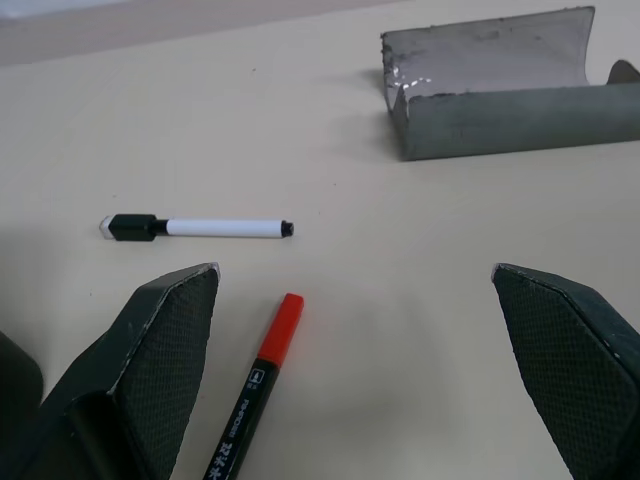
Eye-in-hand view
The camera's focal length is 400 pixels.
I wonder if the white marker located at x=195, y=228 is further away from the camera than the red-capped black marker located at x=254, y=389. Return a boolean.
true
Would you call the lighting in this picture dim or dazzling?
Dim
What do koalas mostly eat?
Eucalyptus leaves
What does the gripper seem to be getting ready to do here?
Pick up a pen
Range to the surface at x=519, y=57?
30.1 cm
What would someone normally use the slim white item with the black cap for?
Writing on a whiteboard
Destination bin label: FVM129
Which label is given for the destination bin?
The destination bin is labelled FVM129.
